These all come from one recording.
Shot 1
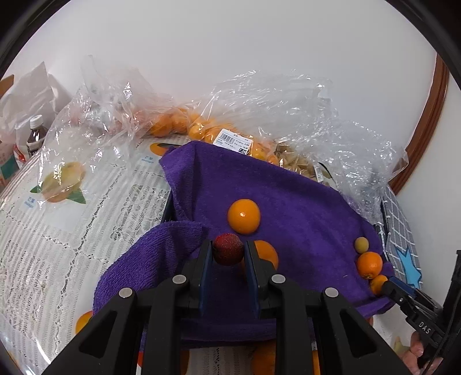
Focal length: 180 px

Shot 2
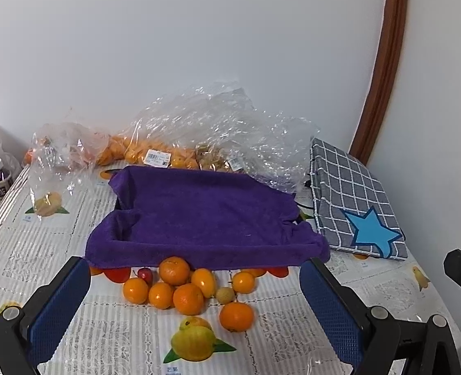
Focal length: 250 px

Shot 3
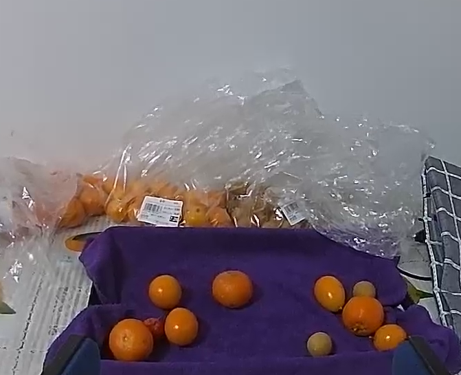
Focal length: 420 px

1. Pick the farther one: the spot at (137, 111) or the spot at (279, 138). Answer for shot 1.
spot at (279, 138)
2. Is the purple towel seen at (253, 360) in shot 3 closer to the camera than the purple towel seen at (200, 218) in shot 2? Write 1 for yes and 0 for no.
1
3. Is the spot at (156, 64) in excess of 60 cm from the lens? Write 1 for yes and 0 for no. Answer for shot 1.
0
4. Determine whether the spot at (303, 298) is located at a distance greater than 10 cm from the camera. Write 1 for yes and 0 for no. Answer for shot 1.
0
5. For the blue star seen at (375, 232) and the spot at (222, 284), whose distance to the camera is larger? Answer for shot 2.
blue star seen at (375, 232)
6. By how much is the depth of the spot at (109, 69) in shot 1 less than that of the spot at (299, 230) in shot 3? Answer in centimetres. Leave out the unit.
39.4
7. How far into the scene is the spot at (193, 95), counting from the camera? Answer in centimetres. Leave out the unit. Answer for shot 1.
32.2
